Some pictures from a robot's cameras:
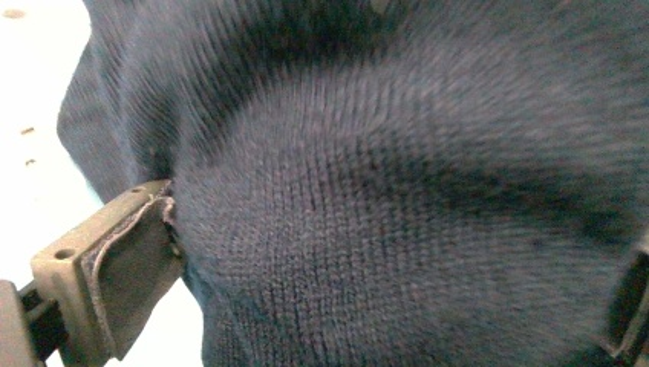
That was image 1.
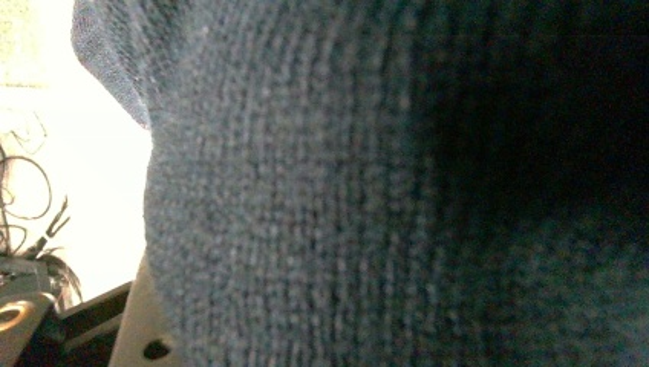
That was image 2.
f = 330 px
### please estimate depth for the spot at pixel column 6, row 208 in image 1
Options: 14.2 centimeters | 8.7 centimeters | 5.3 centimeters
14.2 centimeters

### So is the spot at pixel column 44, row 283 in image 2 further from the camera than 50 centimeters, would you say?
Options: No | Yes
Yes

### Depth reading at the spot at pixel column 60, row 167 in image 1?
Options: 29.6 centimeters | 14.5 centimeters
14.5 centimeters

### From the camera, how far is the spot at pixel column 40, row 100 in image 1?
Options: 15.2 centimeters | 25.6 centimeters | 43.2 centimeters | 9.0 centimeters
15.2 centimeters

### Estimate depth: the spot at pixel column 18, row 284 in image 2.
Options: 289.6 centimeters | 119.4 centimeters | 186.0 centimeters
119.4 centimeters

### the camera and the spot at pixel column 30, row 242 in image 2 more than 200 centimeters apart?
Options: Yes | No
No

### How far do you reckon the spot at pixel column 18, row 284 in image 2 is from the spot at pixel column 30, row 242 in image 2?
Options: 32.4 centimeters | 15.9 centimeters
15.9 centimeters

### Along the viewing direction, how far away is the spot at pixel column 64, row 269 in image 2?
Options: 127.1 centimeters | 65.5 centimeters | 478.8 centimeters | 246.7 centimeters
127.1 centimeters

